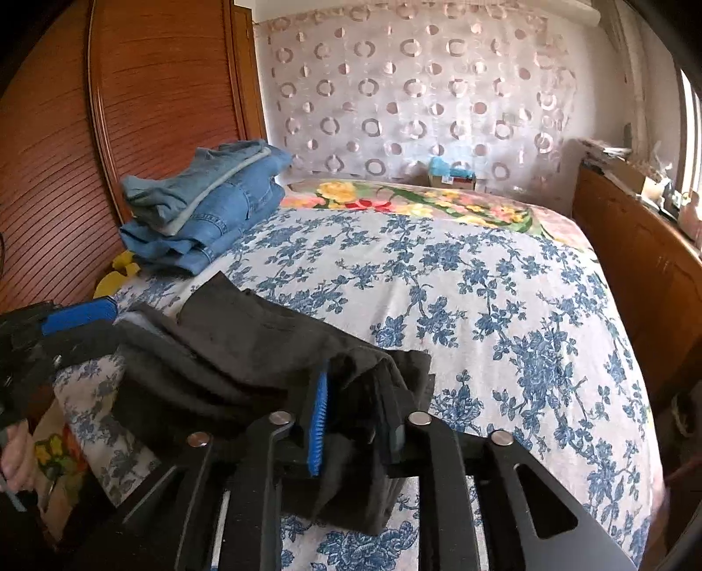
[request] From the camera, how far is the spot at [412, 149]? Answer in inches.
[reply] 65.0in.
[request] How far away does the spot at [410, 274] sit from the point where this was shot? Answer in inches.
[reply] 10.9in.
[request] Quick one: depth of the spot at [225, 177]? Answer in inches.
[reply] 13.2in.
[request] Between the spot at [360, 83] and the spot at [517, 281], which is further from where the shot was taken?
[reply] The spot at [360, 83].
